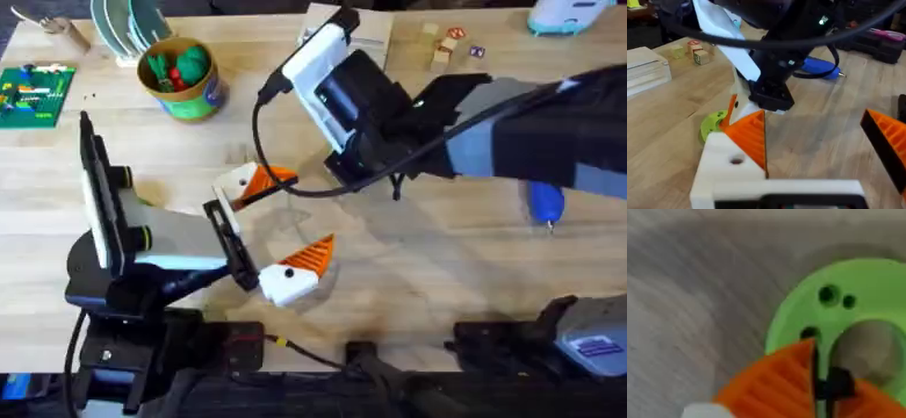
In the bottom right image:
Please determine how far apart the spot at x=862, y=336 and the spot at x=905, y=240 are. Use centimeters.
~4.7 centimeters
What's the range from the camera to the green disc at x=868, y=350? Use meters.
Estimated at 0.232 meters.
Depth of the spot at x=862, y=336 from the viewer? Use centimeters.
Its depth is about 23.1 centimeters.
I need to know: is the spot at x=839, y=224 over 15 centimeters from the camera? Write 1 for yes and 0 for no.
1
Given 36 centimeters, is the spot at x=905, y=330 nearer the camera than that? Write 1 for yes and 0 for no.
1
